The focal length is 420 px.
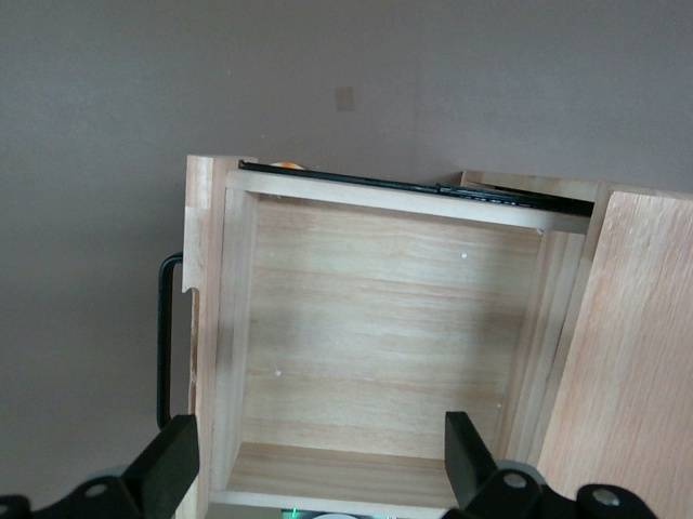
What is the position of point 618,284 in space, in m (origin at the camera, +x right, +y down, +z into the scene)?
(0.177, 0.013, 0.275)

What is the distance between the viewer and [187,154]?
562 millimetres

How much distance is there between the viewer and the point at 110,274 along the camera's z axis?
599mm

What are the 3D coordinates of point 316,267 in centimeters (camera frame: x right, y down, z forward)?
(-3.0, 0.2, 37.7)

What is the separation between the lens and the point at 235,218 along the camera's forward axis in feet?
1.022

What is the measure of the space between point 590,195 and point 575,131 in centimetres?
34.5

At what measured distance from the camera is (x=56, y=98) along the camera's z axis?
1.767 ft

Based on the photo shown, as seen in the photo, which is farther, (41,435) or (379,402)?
(41,435)

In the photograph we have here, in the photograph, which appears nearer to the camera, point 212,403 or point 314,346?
point 212,403

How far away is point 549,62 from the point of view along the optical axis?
547 millimetres

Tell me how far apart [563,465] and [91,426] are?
673 millimetres

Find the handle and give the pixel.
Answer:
(165, 335)

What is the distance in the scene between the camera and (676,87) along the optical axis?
1.839ft

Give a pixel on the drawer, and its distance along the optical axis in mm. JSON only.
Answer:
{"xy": [379, 324], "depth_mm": 393}

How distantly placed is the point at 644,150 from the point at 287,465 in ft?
2.015

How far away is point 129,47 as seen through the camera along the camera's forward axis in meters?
0.526

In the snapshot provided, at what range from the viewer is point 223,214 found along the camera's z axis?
0.293 meters

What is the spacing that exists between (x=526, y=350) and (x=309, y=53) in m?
0.437

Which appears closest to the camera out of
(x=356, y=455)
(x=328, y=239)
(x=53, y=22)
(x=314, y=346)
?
(x=328, y=239)
